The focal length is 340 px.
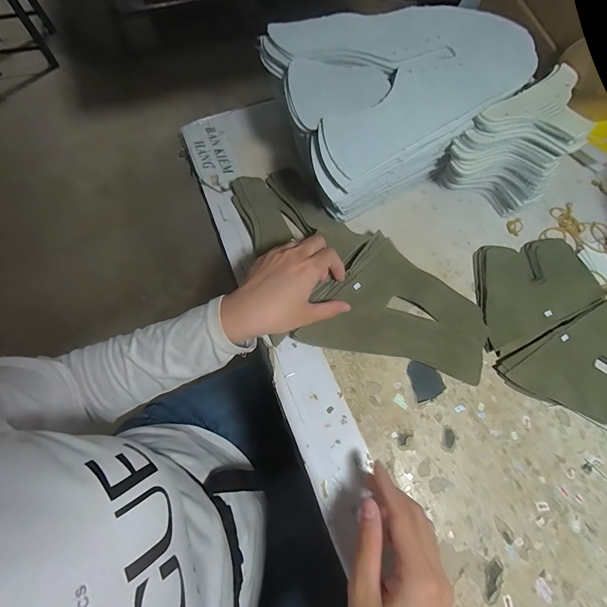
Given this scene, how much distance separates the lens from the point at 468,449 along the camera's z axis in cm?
32.8

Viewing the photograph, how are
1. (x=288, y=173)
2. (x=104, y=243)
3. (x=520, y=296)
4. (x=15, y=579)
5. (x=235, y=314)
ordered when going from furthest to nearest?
(x=104, y=243) → (x=288, y=173) → (x=520, y=296) → (x=235, y=314) → (x=15, y=579)

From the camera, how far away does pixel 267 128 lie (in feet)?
1.506

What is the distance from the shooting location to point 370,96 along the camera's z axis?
0.336 meters

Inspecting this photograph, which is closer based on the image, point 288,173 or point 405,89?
point 405,89

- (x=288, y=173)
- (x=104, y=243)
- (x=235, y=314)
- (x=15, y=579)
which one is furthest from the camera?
(x=104, y=243)

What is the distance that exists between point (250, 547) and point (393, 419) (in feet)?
0.676

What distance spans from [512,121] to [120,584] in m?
0.472

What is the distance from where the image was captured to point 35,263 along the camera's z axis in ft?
4.892

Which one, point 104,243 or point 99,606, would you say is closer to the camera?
point 99,606

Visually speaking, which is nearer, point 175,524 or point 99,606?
point 99,606

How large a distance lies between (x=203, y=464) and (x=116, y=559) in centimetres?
21.4

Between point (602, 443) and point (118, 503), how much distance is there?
0.426m

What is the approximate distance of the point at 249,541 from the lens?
363mm

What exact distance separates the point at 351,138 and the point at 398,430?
0.930 feet

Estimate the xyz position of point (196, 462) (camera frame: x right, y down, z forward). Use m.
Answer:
(-0.122, 0.182, 0.389)

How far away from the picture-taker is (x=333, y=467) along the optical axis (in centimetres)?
31.5

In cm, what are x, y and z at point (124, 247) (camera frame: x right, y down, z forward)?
(-79.4, -25.0, 151.8)

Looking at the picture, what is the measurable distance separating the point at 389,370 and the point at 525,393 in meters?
0.138

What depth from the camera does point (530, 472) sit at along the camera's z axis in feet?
1.061

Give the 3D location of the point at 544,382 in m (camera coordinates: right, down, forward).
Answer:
(0.244, 0.080, 0.344)

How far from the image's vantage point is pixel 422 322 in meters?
0.365

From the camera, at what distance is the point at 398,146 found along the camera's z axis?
32.0 centimetres
